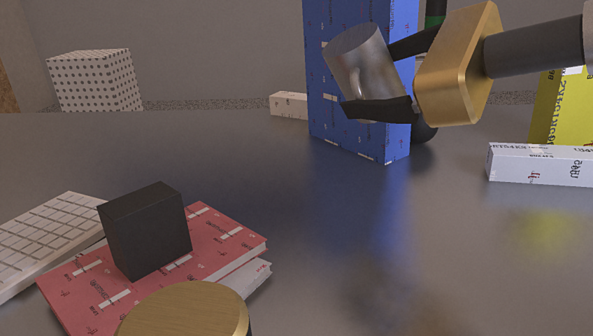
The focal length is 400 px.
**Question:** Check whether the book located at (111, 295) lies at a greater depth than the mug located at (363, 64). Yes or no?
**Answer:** No.

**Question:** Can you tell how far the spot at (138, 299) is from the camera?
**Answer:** 34.9 cm, roughly.

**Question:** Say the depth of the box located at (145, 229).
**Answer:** Roughly 36.2 cm from the viewpoint.

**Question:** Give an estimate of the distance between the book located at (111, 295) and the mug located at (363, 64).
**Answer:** About 33.3 cm apart.

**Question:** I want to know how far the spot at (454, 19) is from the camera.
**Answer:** Close to 39.5 cm.

